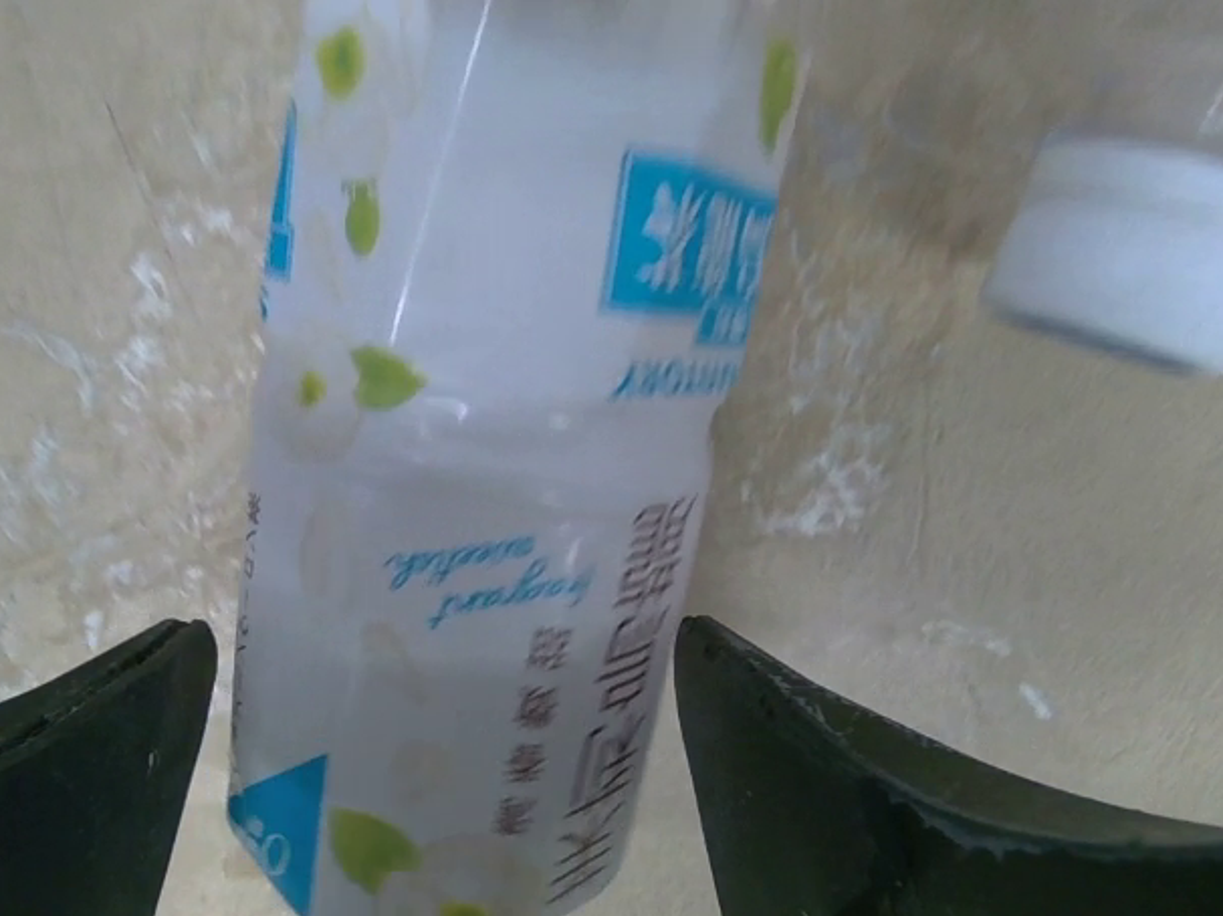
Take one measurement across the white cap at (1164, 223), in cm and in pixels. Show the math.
True size: about 2.3 cm
Endpoints: (1127, 352), (1186, 151)
Apparent size = sqrt((1186 - 1127)^2 + (352 - 151)^2) = 209 px
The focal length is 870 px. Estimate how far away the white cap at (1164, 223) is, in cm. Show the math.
Depth = focal length * true size / apparent size = 870 * 2.3 / 209 = 9.6 cm
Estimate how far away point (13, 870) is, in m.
0.083
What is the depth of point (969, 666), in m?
0.162
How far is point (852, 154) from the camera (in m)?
0.140
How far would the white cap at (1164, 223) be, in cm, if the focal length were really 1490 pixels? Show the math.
Depth = focal length * true size / apparent size = 1490 * 2.3 / 209 = 16.4 cm
